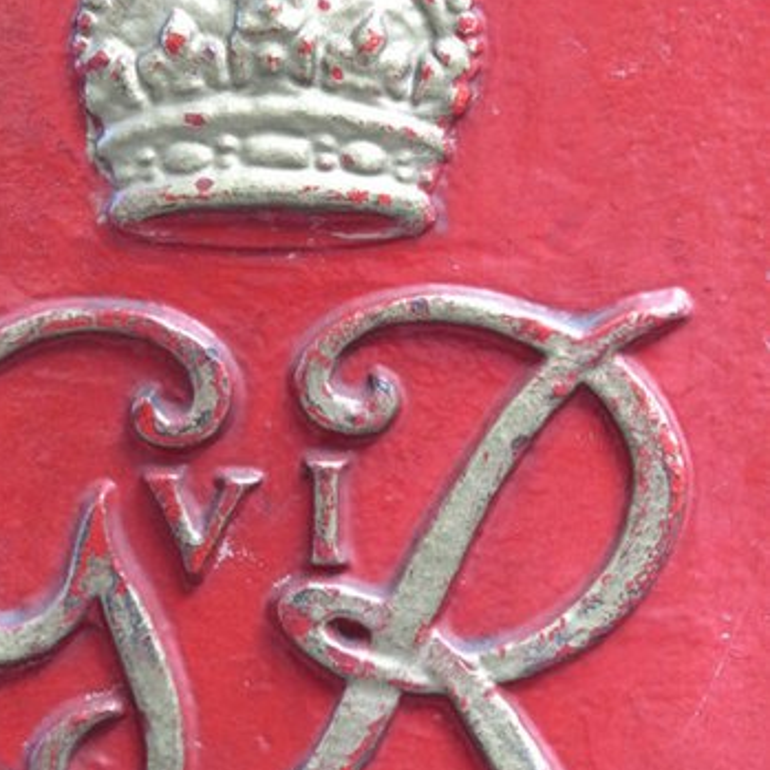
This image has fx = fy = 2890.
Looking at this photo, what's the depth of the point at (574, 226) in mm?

660mm

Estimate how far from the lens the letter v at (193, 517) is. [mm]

663mm

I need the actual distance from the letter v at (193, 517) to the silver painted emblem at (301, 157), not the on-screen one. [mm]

86mm

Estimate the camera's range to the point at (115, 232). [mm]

665mm

